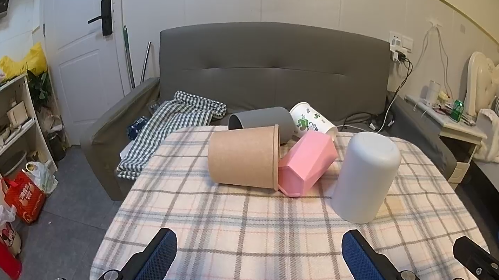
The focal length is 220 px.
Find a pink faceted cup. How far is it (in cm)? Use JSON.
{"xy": [307, 163], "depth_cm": 27.5}
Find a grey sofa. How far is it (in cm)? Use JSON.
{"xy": [267, 72], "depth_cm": 91.5}
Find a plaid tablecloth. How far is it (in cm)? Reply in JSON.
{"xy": [267, 247], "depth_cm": 22.9}
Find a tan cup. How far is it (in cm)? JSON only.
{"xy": [244, 161], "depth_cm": 26.1}
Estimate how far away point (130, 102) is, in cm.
79.9
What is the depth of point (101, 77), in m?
1.035
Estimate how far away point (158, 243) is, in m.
0.087
